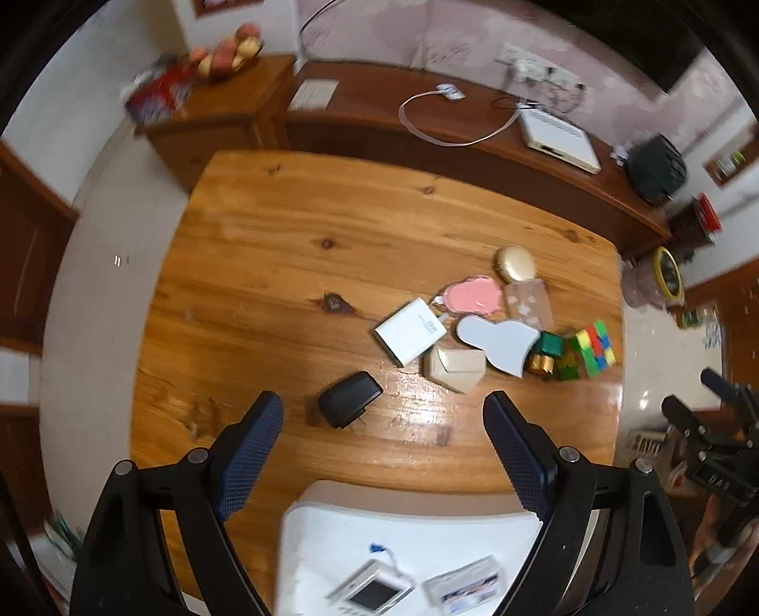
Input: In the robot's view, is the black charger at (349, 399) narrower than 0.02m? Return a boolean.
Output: False
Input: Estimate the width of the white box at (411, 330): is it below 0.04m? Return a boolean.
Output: False
